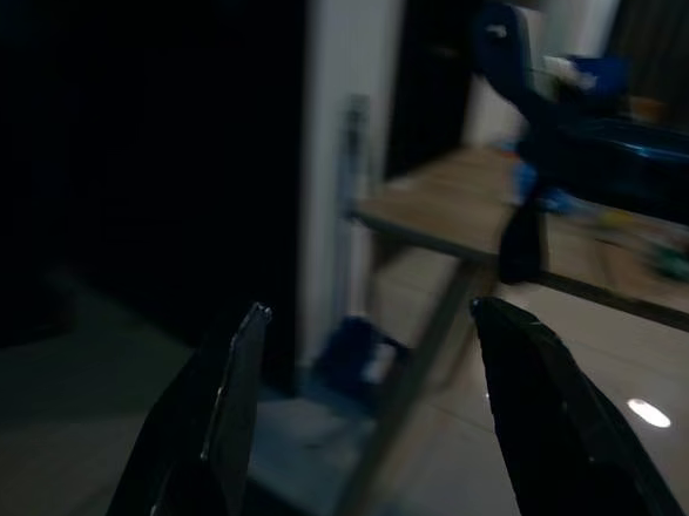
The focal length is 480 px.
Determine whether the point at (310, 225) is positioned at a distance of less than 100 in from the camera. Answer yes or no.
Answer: yes
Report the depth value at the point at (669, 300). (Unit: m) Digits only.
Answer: 0.442
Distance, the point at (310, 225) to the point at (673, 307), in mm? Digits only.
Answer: 717
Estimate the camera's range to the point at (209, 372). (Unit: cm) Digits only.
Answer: 7.9
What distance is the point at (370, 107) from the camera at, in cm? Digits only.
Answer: 112.9
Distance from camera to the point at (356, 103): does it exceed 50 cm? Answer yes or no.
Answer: yes
